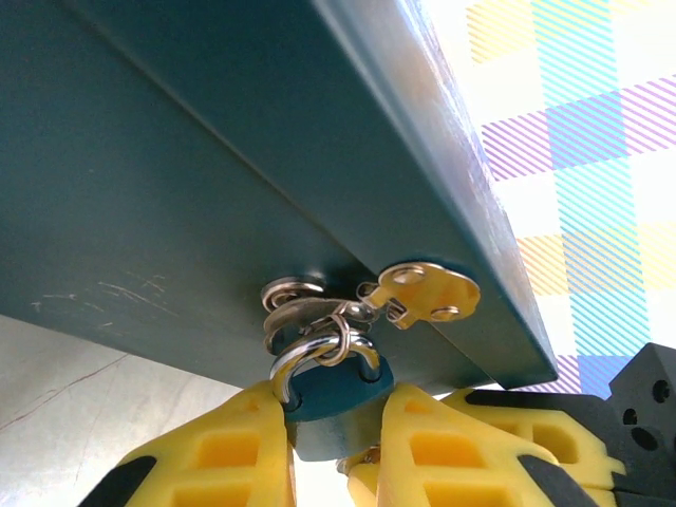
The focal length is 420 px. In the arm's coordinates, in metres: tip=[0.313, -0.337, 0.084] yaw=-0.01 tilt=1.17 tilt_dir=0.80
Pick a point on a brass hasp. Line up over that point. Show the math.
Brass hasp: pixel (423, 289)
Spot straight below the gripper: (156, 401)
Error right in the picture ≈ -0.018 m (measured parallel to the ground, though from here the point appears right of the landing spot)
Error up in the picture ≈ 0.022 m
Picture right, in the arm's axes = (cos(yaw), sin(yaw)) = (cos(-0.01), sin(-0.01)) = (1.000, -0.010)
Picture up, in the arm's axes = (-sin(yaw), cos(yaw)) = (0.010, 1.000)
Move = error right × picture right + error up × picture up = -0.018 × (1.000, -0.010) + 0.022 × (0.010, 1.000) = (-0.018, 0.022) m
New position = tip + move = (0.313, -0.337) + (-0.018, 0.022) = (0.295, -0.315) m
Distance to move = √((-0.018)² + 0.022²) = 0.028 m
Lined up before moving (within 0.02 m)? 0.028 ≥ 0.02, so no
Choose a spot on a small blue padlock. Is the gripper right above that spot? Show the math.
Small blue padlock: pixel (333, 392)
Spot straight below the gripper: (156, 401)
Error right in the picture ≈ -0.010 m (measured parallel to the ground, though from here the point appears right of the landing spot)
Error up in the picture ≈ 0.005 m
Picture right, in the arm's axes = (cos(yaw), sin(yaw)) = (cos(-0.01), sin(-0.01)) = (1.000, -0.010)
Picture up, in the arm's axes = (-sin(yaw), cos(yaw)) = (0.010, 1.000)
Move = error right × picture right + error up × picture up = -0.010 × (1.000, -0.010) + 0.005 × (0.010, 1.000) = (-0.010, 0.005) m
New position = tip + move = (0.313, -0.337) + (-0.010, 0.005) = (0.303, -0.332) m
Distance to move = √((-0.010)² + 0.005²) = 0.011 m
Lined up (within 0.02 m)? 0.011 < 0.02, so yes
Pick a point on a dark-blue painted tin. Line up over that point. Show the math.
Dark-blue painted tin: pixel (211, 158)
Spot straight below the gripper: (156, 401)
Error right in the picture ≈ -0.051 m (measured parallel to the ground, though from here the point appears right of the landing spot)
Error up in the picture ≈ 0.035 m
Picture right, in the arm's axes = (cos(yaw), sin(yaw)) = (cos(-0.01), sin(-0.01)) = (1.000, -0.010)
Picture up, in the arm's axes = (-sin(yaw), cos(yaw)) = (0.010, 1.000)
Move = error right × picture right + error up × picture up = -0.051 × (1.000, -0.010) + 0.035 × (0.010, 1.000) = (-0.051, 0.036) m
New position = tip + move = (0.313, -0.337) + (-0.051, 0.036) = (0.262, -0.301) m
Distance to move = √((-0.051)² + 0.036²) = 0.062 m
Lined up before moving (within 0.02 m)? 0.062 ≥ 0.02, so no
